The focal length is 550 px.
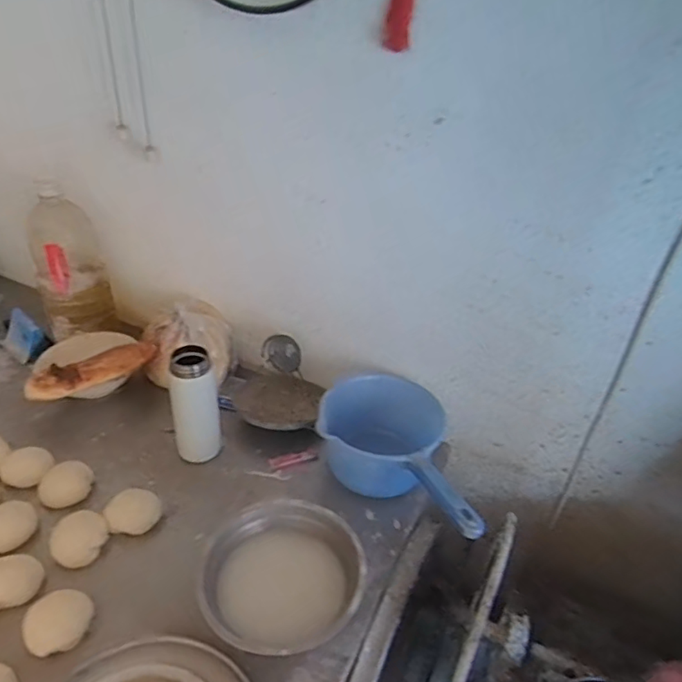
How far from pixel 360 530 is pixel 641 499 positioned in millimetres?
424

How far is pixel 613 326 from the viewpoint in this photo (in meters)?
0.714

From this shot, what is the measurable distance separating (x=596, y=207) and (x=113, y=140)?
0.742 m

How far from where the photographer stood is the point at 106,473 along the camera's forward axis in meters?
0.832

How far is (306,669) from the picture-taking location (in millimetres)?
613

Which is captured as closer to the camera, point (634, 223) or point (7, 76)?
point (634, 223)

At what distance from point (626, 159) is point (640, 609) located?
646 millimetres

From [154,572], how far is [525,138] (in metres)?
0.706

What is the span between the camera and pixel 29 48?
895mm

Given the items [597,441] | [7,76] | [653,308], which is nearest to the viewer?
[653,308]

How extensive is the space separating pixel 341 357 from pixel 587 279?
40.8cm

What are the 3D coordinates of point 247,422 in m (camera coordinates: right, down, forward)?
(-0.153, 0.134, 0.908)

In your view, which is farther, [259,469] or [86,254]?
[86,254]

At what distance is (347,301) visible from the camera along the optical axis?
876 millimetres

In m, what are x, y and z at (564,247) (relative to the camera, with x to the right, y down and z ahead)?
(0.276, -0.115, 0.684)

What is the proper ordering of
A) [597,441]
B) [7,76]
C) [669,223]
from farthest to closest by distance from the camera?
1. [7,76]
2. [597,441]
3. [669,223]

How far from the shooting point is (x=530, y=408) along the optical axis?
2.760ft

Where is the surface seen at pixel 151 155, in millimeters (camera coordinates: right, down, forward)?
(-308, -300, 895)

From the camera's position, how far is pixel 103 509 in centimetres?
75.1

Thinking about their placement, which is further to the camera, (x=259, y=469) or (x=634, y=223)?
(x=259, y=469)

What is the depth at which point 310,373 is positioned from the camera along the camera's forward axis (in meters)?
0.977

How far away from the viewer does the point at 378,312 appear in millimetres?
866

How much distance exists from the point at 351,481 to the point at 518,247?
39.9 centimetres
